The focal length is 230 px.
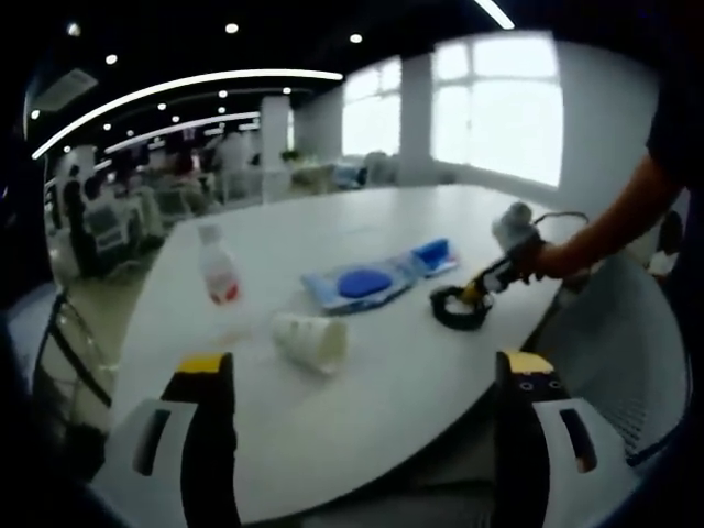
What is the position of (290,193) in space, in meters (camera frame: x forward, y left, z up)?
(3.227, 1.034, 0.957)

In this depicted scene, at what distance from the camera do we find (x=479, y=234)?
0.752 metres

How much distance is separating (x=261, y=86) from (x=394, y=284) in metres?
5.672

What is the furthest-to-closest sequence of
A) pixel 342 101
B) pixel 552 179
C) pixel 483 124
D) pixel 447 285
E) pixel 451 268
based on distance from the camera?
pixel 342 101
pixel 483 124
pixel 552 179
pixel 451 268
pixel 447 285

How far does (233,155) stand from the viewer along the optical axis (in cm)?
216.8

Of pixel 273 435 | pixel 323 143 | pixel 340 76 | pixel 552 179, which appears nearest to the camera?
pixel 273 435

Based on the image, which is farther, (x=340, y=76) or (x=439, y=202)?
(x=340, y=76)

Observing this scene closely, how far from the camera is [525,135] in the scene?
5.891ft

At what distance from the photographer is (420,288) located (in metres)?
0.450

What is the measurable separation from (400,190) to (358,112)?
3424 mm

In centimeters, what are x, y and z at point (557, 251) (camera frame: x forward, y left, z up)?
(25.7, -29.1, 1.0)

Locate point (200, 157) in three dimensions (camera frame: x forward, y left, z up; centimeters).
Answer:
(238.9, 217.0, 135.7)

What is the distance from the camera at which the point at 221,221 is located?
86.2 centimetres

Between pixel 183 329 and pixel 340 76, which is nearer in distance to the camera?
pixel 183 329

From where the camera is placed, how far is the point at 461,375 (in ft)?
0.852

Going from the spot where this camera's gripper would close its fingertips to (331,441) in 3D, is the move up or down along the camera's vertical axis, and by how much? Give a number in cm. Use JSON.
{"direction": "down", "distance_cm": 13.8}

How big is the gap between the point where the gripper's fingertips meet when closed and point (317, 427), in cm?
15.7

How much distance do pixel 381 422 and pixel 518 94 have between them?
2.984 meters

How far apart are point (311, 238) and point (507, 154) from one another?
251.0 centimetres

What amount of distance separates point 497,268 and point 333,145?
5122 millimetres

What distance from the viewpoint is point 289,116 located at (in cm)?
490.3

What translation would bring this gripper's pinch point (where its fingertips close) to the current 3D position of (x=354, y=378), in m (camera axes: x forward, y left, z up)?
(0.140, 0.006, -0.100)

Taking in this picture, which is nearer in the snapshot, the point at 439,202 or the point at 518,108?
the point at 439,202

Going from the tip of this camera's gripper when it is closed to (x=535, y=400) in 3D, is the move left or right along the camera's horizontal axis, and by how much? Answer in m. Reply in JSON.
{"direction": "right", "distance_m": 0.068}

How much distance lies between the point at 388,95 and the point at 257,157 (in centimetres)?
357.6

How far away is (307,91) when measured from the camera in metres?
4.640

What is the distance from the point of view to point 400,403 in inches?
9.07
